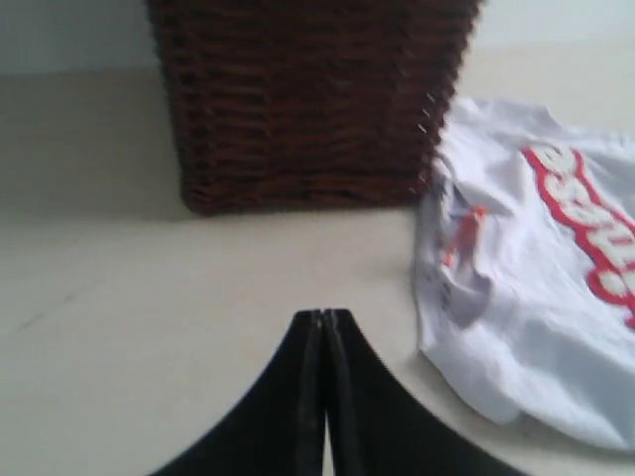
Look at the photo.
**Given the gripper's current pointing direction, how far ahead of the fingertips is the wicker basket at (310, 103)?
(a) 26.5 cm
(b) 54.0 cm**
a

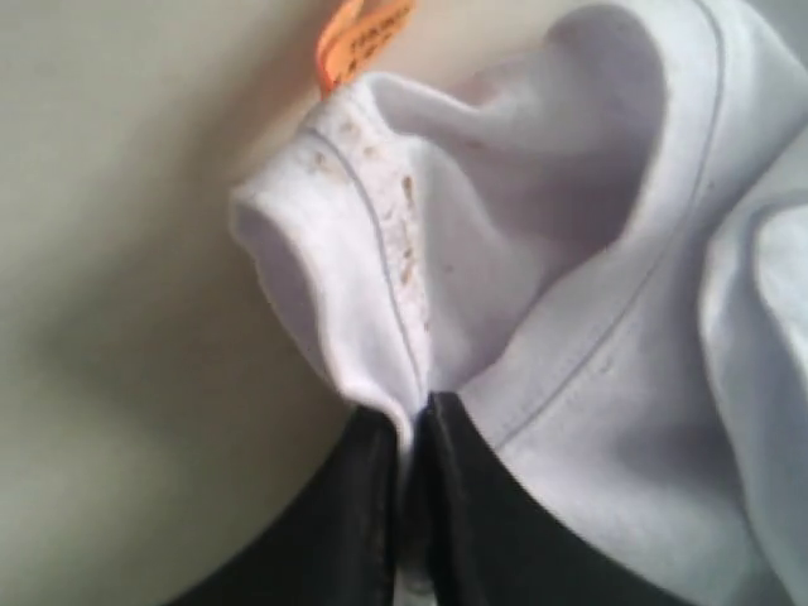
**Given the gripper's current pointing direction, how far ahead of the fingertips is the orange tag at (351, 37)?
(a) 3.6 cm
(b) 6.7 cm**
a

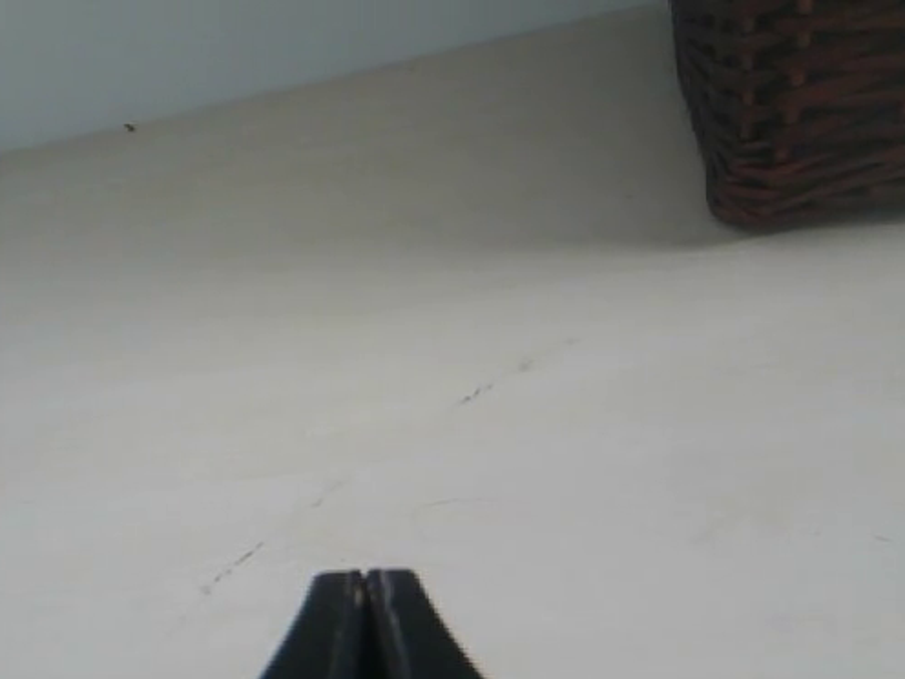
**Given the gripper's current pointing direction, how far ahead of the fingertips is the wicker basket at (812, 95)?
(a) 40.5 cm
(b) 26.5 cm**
b

